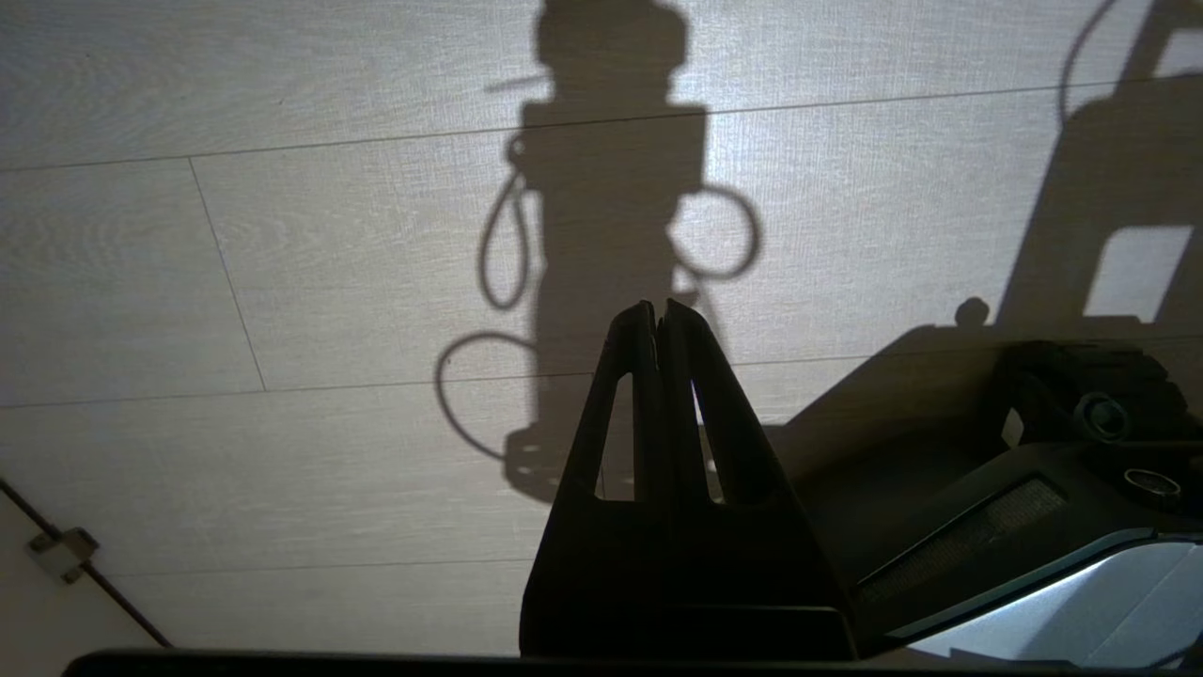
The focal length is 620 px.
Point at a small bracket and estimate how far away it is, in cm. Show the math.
Location: (60, 553)
Endpoints: (44, 533), (83, 565)
Apparent span = sqrt((83 - 44)**2 + (565 - 533)**2) = 50 px
Physical span ~ 4.7 cm
Distance = focal length * physical span / apparent span = 620 * 4.7 / 50 = 58.3 cm
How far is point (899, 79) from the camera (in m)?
0.417
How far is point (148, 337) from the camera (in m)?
0.514
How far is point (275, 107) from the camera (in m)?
0.435
